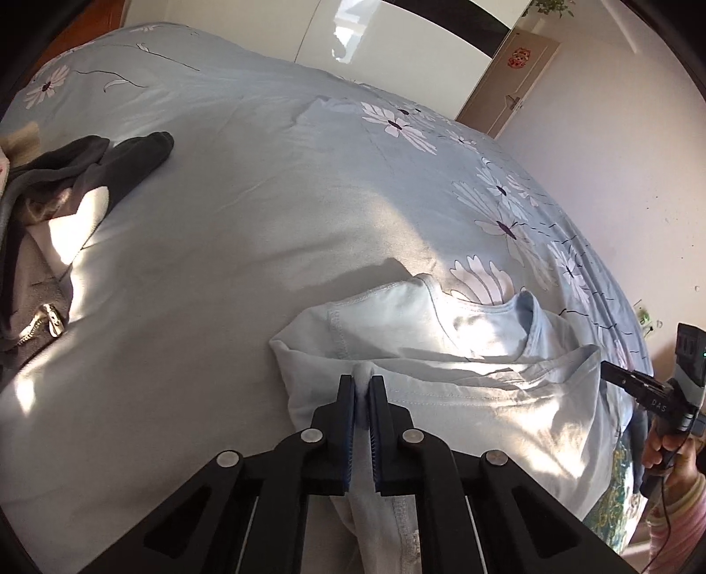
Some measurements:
Input: For my depth test, please say which of pixel <366, 243> and pixel <392, 100> is the farther object.
Output: Pixel <392, 100>.
Input: Estimate the true distance between pixel <162, 457> and pixel <549, 252>. Roughly is fine.
Output: 25 inches.
Input: I'm trying to figure out if pixel <380, 85> or pixel <549, 252> is closer to the camera. Which?
Output: Pixel <549, 252>.
Input: depth of pixel <162, 457>
Roughly is fine.
Output: 4 inches.
Input: How far away from the viewer does pixel <491, 467> sit? Roughly is fine.
Output: 2 inches.
Input: how far away is pixel <322, 348> from the camera in this shot
Roughly is fine.
Output: 6 inches.
